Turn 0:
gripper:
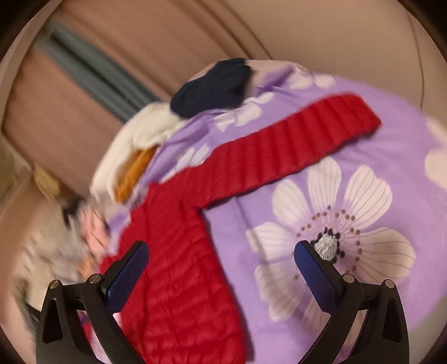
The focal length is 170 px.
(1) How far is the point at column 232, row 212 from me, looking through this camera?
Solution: 27.8 centimetres
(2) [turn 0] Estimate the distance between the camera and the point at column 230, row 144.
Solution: 34.8 centimetres
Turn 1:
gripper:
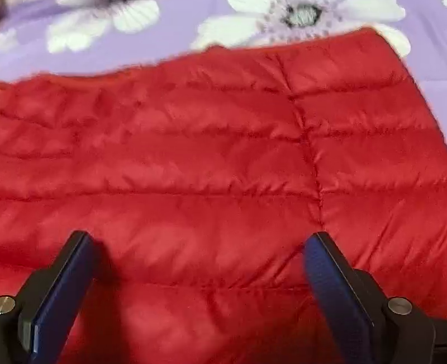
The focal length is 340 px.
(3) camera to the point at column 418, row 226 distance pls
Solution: 11.8 centimetres
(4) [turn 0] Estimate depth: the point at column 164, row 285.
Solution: 26.3 centimetres
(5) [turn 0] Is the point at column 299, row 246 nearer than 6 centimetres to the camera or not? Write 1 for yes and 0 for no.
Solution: 0
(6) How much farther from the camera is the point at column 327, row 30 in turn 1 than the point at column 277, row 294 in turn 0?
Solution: 14.9 centimetres
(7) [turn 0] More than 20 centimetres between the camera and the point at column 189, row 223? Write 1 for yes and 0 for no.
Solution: 1
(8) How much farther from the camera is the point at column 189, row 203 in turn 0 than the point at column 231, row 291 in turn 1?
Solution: 22.3 centimetres
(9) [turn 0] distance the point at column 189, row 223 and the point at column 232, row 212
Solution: 8.7 centimetres
